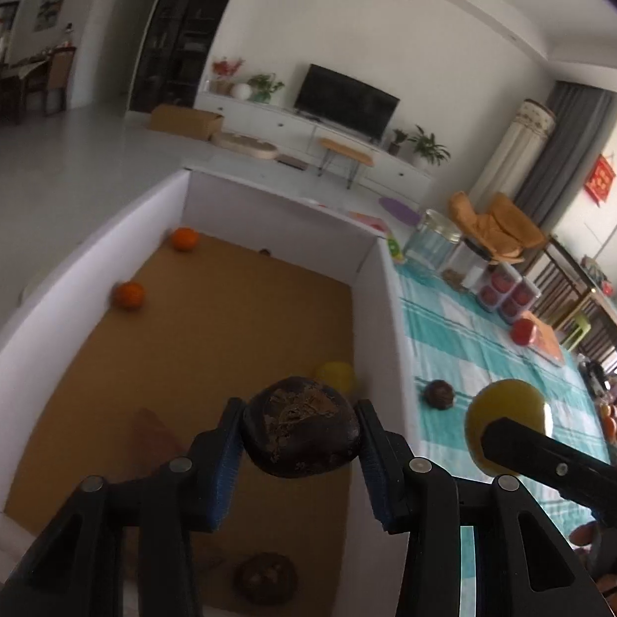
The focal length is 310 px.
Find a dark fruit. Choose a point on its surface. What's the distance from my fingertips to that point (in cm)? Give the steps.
Where the fingertips would meet: at (297, 407), depth ≈ 13.1 cm
Dark fruit: at (300, 428), depth ≈ 9.3 cm
Ahead = object depth - fingertip depth = 9.3 - 13.1 = -3.8 cm
Right of the fingertips ≈ 0.1 cm
Down from the fingertips ≈ -0.3 cm
Total distance = √(ahead² + right² + down²) = √((-3.8)² + 0.1² + (-0.3)²) = 3.8 cm
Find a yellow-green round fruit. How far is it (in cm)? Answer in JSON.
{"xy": [517, 401], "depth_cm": 10.5}
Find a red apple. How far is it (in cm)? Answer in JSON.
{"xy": [523, 332], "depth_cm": 56.7}
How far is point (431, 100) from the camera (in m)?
2.01
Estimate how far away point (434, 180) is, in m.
2.50
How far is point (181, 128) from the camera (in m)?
2.08
